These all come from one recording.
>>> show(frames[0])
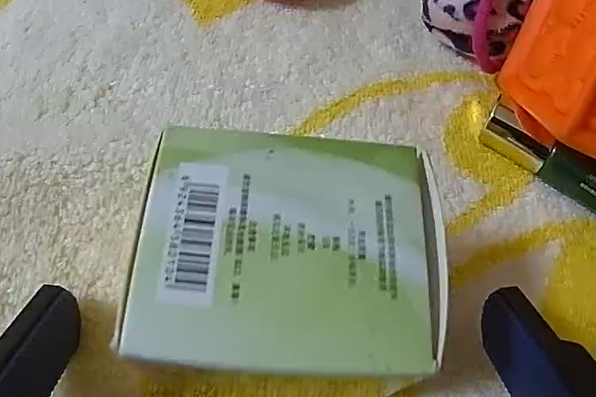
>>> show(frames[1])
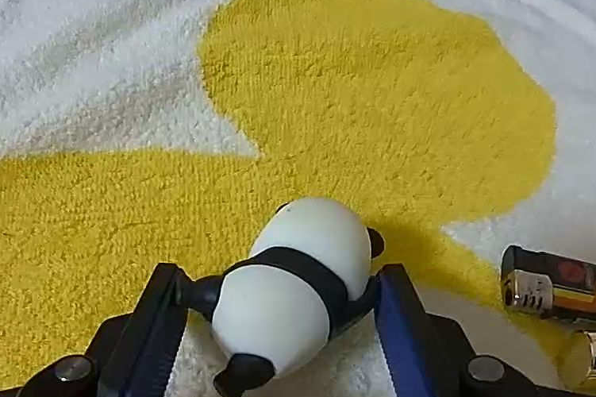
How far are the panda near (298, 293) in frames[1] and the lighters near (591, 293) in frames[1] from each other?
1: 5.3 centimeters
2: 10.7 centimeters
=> 2: 10.7 centimeters
